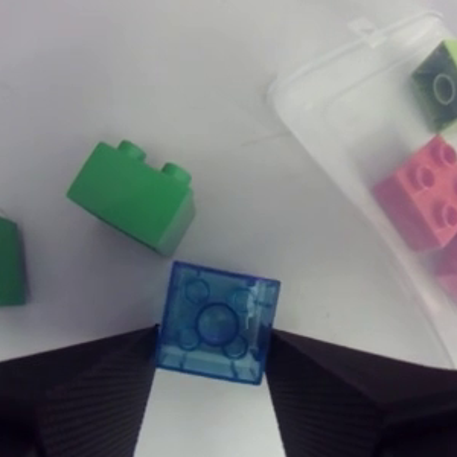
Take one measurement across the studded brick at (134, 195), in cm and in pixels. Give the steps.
Real span ≈ 2.0 cm
Endpoints: (116, 229), (151, 167)
Span in the image = sqrt((151 - 116)^2 + (229 - 167)^2) = 71 px
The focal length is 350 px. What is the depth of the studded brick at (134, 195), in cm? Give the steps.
Distance = focal length * real span / span in the image = 350 * 2.0 / 71 = 9.9 cm
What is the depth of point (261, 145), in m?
0.127
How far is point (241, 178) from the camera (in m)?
0.125
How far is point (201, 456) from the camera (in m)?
0.112
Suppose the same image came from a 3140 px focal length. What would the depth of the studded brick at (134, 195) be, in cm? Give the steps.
Distance = focal length * real span / span in the image = 3140 * 2.0 / 71 = 88.5 cm
